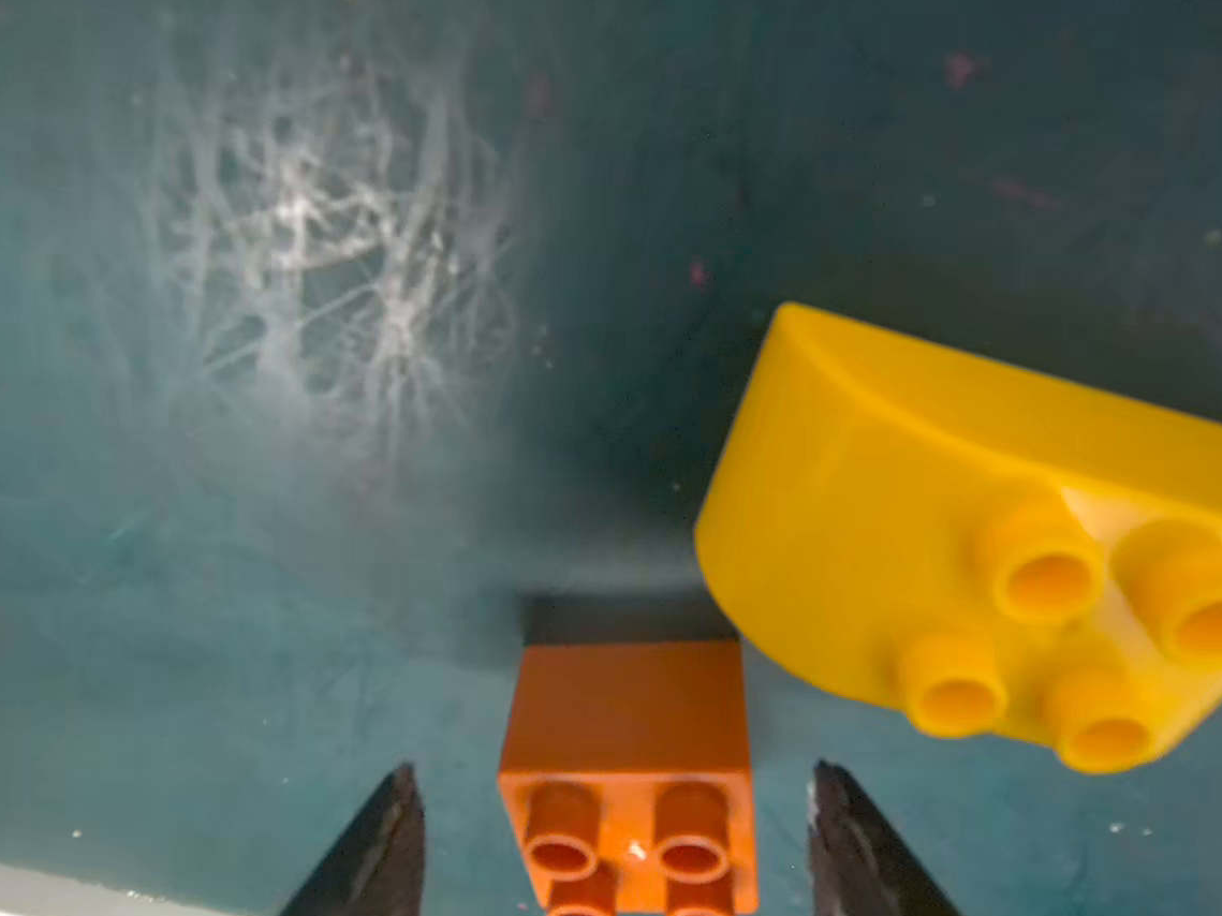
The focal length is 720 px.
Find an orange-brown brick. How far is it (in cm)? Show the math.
Location: (627, 754)
Opposite edges: (505, 800), (752, 792)
Span in the image = √((752 - 505)² + (800 - 792)²) = 247 px
Real span ≈ 3.2 cm
Distance = focal length × real span / span in the image = 720 × 3.2 / 247 = 9.3 cm
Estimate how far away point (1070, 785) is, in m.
0.113
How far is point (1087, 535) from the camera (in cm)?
6.5
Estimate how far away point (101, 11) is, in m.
0.068
